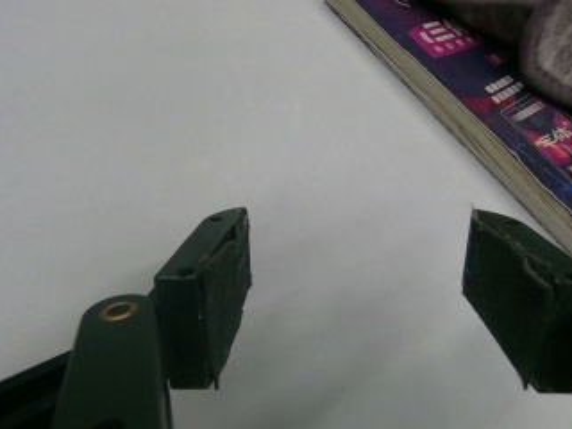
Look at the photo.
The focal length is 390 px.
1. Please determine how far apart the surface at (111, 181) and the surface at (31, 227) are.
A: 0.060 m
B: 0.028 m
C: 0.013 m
B: 0.028 m
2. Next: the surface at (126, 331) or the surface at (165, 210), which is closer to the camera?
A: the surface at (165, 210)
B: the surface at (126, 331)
B: the surface at (126, 331)
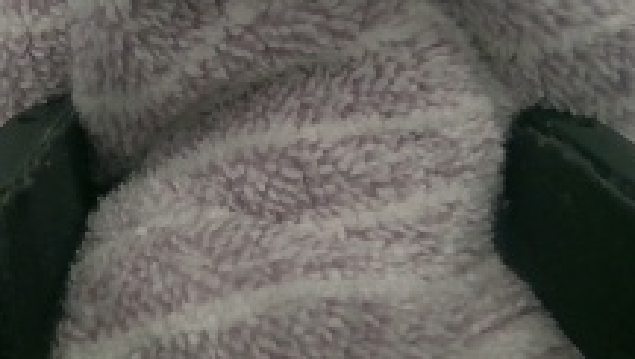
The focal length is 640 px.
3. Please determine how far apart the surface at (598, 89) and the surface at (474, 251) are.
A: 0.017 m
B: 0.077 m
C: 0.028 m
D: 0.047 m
C: 0.028 m
